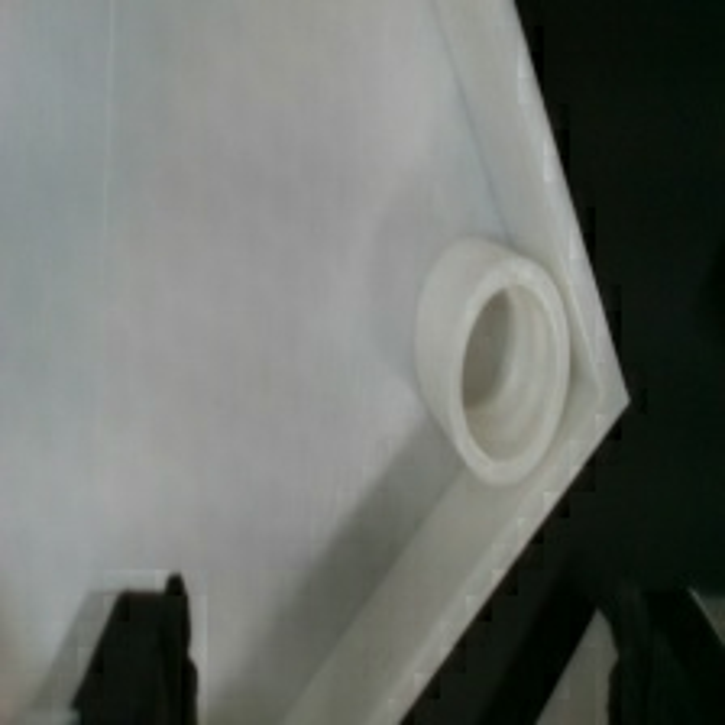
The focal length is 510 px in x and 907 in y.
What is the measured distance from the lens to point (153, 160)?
124 mm

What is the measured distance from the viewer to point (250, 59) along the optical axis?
0.13 meters

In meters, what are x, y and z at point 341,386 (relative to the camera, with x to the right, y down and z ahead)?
(-0.007, 0.005, 0.143)

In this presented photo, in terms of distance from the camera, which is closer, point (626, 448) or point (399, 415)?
point (399, 415)

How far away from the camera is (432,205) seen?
143 mm

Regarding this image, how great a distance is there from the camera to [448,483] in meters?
0.16

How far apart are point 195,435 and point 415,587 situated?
0.215 ft

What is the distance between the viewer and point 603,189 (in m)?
0.16

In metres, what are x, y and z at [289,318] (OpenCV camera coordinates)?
(-0.021, -0.006, 0.137)

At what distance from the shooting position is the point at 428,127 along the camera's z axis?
0.458 feet

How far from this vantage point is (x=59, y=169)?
0.12 meters

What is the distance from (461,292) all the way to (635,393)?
0.270 ft

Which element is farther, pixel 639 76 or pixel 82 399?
pixel 639 76

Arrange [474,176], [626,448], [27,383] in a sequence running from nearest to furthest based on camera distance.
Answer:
[27,383], [474,176], [626,448]

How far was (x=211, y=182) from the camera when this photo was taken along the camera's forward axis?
0.13 metres

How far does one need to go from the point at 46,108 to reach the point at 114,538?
0.201 ft

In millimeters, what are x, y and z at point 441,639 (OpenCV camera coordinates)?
(20, 42, 136)

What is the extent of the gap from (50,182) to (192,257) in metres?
0.03

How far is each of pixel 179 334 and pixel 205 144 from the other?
0.03m

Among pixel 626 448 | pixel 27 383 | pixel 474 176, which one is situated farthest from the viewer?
pixel 626 448

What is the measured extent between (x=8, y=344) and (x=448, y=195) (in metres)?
0.11

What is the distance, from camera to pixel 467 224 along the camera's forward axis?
14.6cm

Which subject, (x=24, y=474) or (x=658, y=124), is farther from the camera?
(x=658, y=124)
